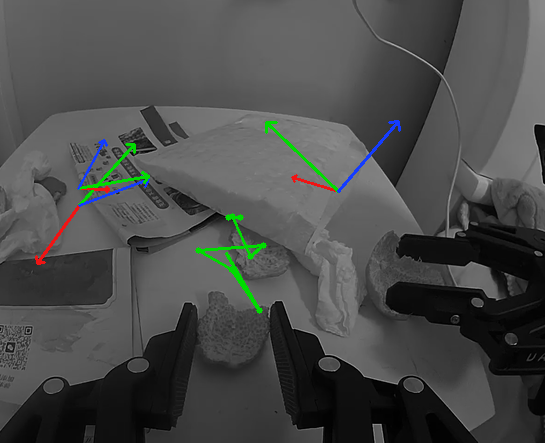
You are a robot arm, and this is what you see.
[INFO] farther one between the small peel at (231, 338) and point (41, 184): Point (41, 184)
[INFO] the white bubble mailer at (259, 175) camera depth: 159 mm
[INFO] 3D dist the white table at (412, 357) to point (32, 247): 221 mm
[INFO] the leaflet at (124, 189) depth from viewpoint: 175 mm
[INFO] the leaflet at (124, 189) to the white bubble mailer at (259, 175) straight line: 94 mm
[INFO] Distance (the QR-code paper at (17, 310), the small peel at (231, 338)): 111 mm
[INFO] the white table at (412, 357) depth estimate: 130 mm
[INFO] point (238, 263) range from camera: 150 mm
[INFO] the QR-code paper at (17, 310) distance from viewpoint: 96 mm
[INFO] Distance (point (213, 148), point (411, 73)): 340 mm
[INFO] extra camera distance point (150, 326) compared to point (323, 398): 49 mm
